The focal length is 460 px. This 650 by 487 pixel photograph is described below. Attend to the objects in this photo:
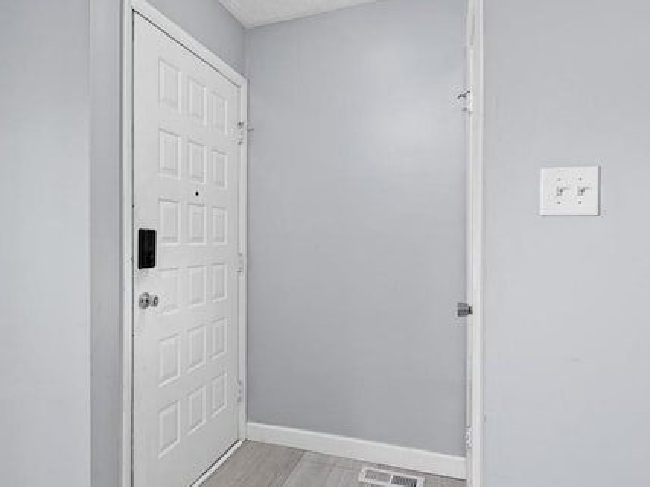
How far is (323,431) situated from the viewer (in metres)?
2.56

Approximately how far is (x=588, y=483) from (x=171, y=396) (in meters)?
1.50

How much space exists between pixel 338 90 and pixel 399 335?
4.39 ft

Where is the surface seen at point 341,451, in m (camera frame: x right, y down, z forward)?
(0.08, 1.12, 2.52)

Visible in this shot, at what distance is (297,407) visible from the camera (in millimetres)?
2599

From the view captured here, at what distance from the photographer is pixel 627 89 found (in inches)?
47.2

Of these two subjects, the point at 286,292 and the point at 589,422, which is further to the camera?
the point at 286,292

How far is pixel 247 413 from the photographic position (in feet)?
8.75

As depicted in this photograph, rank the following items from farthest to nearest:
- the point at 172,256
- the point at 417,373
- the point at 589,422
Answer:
the point at 417,373, the point at 172,256, the point at 589,422

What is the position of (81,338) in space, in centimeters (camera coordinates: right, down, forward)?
(-84, 33, 150)

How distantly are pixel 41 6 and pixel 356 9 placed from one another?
156 centimetres

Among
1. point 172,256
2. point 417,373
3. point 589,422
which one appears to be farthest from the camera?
point 417,373

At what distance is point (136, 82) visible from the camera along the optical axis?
5.56 ft

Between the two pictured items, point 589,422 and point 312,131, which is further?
point 312,131

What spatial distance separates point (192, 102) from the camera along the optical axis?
6.85 ft

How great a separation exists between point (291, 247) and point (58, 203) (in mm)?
1323

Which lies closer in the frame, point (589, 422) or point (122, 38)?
point (589, 422)

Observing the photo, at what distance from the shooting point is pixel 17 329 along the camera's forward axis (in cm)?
158

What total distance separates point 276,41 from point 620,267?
2.09 meters

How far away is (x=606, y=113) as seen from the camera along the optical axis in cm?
121

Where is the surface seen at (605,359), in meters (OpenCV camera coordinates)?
(0.67, 0.28, 1.22)

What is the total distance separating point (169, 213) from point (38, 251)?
1.79ft

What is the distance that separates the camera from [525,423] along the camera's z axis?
1.28m
